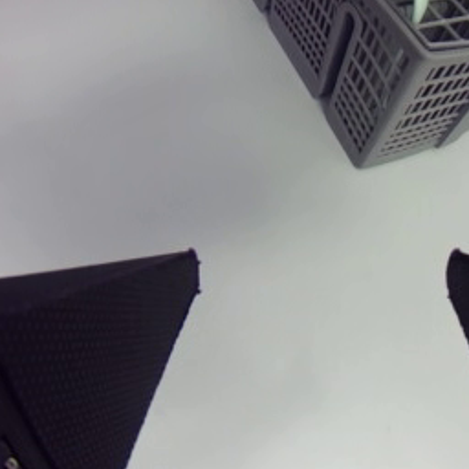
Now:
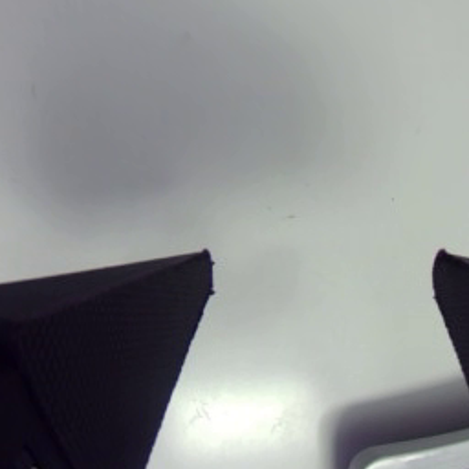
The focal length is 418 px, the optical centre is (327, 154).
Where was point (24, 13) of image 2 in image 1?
hidden
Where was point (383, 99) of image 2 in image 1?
[351, 415]
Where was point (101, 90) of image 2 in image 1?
hidden
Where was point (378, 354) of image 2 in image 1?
out of view
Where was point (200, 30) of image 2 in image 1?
[171, 403]
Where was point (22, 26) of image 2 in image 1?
hidden
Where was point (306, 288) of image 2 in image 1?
out of view
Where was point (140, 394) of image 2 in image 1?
on the gripper
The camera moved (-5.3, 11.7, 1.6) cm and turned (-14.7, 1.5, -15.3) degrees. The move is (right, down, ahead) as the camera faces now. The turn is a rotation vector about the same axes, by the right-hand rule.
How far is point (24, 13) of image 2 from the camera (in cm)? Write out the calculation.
Match in image 1: hidden, so can't triangulate
Depth by eye ≈ 16.1 cm
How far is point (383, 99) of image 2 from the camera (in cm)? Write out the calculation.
Match in image 1: (351, 415)
Lens distortion: too large to triangulate
Depth by eye ≈ 21.3 cm
